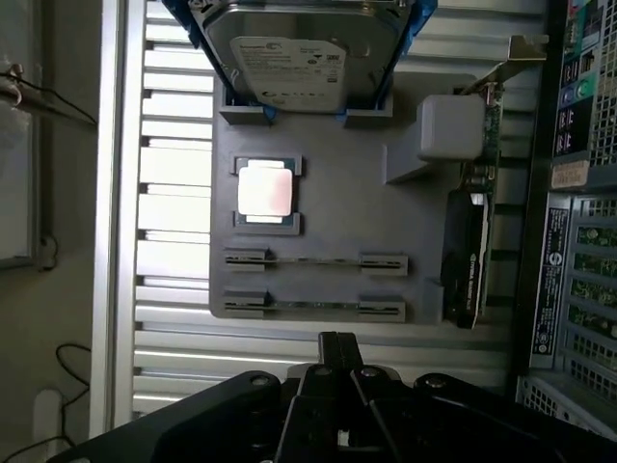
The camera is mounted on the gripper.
Question: How far does the drive at (304,53) lie from the point of view of this shot in millimetres? Roughly is fine.
Answer: about 203 millimetres

Question: Checking: how far is the chip at (265,189) from my camera right now in millimetres? Roughly is fine.
Answer: about 300 millimetres

Question: how far is it the grey tray at (337,206) to the drive at (304,53)
In millimetres, please. Roughly is fine.
Answer: about 135 millimetres

Question: What is the distance between the camera and the grey tray at (337,206) in millimetres? Roughly is fine.
Answer: about 313 millimetres

Question: What's the depth of the spot at (83,422) in this frame in millimetres? Roughly is fine.
Answer: about 1245 millimetres

